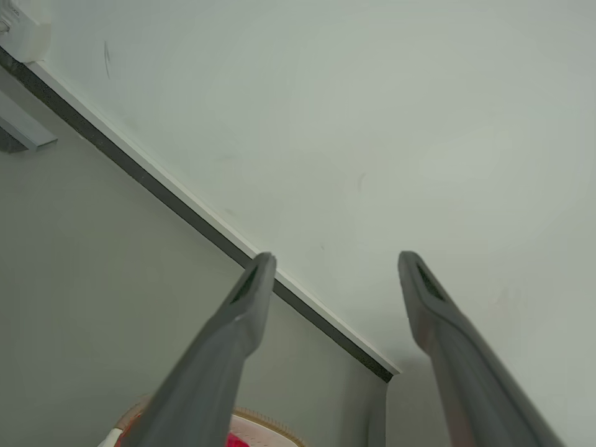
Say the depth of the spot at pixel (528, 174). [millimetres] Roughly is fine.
502 mm
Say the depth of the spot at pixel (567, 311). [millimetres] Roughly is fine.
619 mm
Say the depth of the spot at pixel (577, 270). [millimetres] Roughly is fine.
566 mm
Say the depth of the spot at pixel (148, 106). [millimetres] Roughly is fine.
609 mm
